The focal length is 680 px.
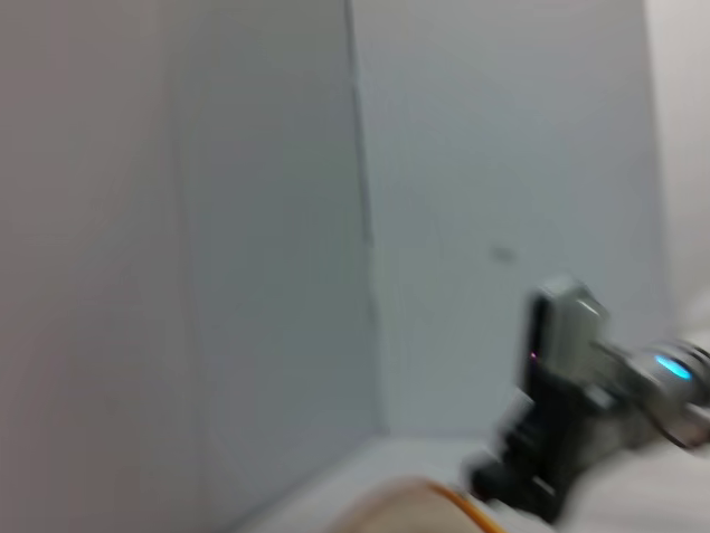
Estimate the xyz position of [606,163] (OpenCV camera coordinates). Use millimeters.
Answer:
(323, -132, 887)

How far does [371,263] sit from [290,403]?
0.271m

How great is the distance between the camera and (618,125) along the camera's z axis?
878 mm

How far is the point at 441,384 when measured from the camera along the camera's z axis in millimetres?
982

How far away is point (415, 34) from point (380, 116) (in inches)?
4.85

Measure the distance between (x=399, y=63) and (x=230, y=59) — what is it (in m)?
0.295

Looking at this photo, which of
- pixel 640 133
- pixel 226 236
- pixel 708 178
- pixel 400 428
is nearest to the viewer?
pixel 226 236

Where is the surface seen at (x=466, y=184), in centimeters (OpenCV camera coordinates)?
(15.6, -11.4, 95.6)

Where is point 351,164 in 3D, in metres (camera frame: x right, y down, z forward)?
(-0.005, -0.154, 1.028)

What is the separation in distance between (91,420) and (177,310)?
142 millimetres

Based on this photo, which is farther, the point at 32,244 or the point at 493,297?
the point at 493,297

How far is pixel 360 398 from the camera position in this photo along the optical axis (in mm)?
1012

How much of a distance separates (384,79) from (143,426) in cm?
61.1

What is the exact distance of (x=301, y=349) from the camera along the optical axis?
0.872m

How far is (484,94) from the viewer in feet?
3.084

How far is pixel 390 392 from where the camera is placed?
1012mm

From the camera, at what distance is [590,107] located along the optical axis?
890 millimetres

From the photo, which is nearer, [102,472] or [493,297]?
[102,472]

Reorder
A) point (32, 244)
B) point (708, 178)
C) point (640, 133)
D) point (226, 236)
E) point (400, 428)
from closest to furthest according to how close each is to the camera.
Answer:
point (32, 244), point (226, 236), point (640, 133), point (400, 428), point (708, 178)

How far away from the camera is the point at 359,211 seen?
103.0 cm

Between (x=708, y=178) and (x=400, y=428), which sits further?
(x=708, y=178)

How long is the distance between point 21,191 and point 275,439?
417 mm

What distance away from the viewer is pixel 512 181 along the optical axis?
93.1cm
